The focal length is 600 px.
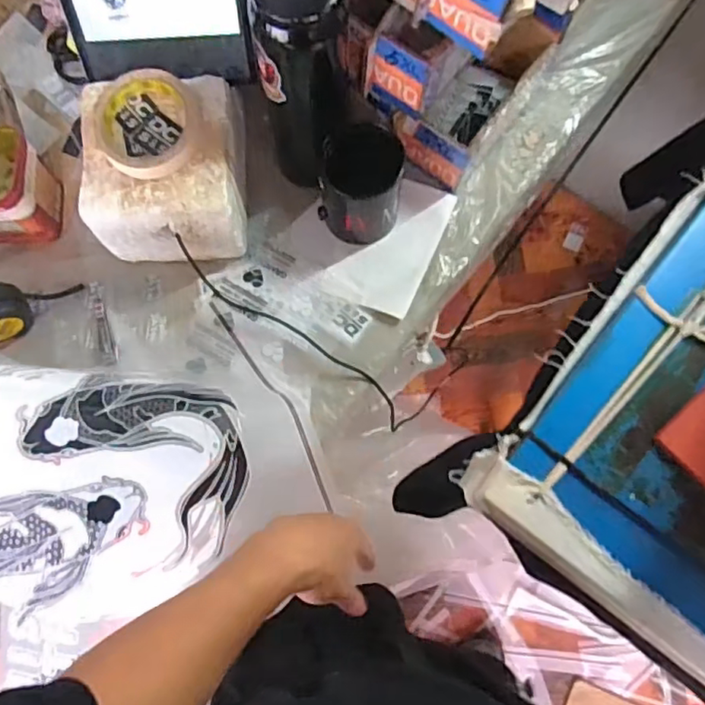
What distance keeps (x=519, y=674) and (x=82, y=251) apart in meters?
1.12

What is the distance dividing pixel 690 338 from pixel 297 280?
37.0cm

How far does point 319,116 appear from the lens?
573 mm

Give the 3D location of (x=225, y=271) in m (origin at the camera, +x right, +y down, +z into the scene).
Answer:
(-0.138, -0.085, 0.651)

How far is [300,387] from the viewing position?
61.7 centimetres

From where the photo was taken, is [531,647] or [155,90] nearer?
[155,90]

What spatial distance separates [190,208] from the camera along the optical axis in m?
0.56

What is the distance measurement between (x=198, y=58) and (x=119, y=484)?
400mm

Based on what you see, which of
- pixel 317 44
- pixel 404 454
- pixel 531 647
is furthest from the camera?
pixel 531 647

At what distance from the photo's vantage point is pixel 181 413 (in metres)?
0.55

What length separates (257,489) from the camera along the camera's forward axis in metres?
0.64

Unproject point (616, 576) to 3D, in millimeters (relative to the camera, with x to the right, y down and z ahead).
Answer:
(181, 155, 410)

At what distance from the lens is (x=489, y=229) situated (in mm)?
665

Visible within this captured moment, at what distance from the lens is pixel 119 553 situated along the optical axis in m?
0.52

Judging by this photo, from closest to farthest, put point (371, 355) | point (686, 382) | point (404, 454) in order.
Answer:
point (686, 382), point (371, 355), point (404, 454)

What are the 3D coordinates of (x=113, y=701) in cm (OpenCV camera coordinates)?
(-13.8, 20.2, 32.2)

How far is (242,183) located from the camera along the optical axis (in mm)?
691

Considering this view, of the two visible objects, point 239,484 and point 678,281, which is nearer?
point 678,281

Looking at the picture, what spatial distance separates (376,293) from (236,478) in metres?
0.24

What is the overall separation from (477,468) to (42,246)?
0.53 meters

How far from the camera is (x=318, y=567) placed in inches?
17.16

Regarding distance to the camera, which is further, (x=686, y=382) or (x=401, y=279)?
(x=401, y=279)

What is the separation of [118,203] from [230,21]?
188 mm
